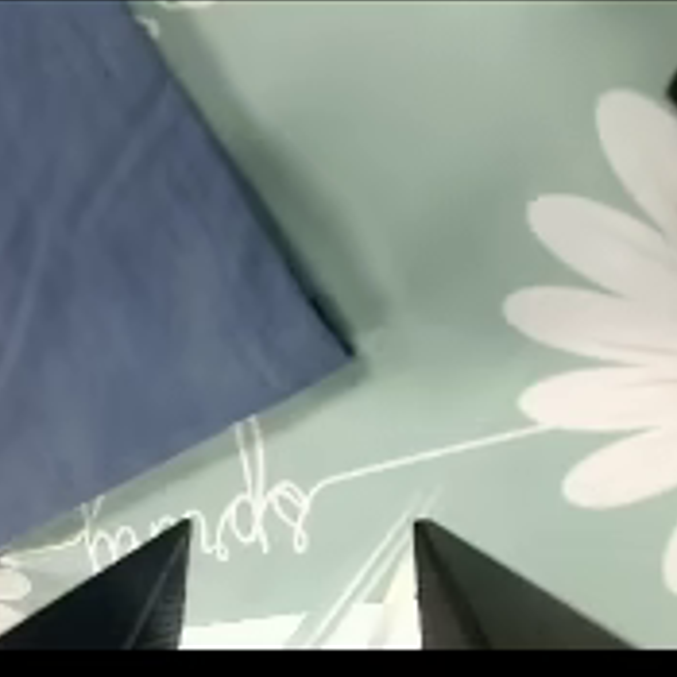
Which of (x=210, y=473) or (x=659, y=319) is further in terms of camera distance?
(x=210, y=473)

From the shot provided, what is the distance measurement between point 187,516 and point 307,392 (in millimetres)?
65

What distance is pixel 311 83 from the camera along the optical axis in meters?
0.196

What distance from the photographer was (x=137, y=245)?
234 millimetres

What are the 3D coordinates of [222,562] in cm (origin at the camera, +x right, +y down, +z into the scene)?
(-3.5, 6.8, 26.5)

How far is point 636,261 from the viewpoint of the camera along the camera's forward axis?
17.8 cm

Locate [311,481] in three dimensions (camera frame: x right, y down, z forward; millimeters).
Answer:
(-7, 39, 237)

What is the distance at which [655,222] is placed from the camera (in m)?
0.173

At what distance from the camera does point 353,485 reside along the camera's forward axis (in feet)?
0.759

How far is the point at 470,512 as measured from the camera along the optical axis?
0.218 metres

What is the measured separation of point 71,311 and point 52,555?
3.89 inches

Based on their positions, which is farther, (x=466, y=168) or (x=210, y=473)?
(x=210, y=473)

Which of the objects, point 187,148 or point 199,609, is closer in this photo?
point 187,148

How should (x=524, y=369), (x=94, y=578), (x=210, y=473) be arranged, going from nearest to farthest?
(x=94, y=578) < (x=524, y=369) < (x=210, y=473)

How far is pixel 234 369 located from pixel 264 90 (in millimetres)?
73

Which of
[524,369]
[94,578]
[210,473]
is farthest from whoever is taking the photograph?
[210,473]

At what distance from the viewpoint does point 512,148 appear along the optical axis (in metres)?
0.181

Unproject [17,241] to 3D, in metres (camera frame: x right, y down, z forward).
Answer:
(-0.093, -0.028, 0.253)

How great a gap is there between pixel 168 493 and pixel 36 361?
5.8 centimetres

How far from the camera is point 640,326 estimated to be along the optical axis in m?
0.182

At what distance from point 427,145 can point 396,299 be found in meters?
0.036

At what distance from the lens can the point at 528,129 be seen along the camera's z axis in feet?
0.585
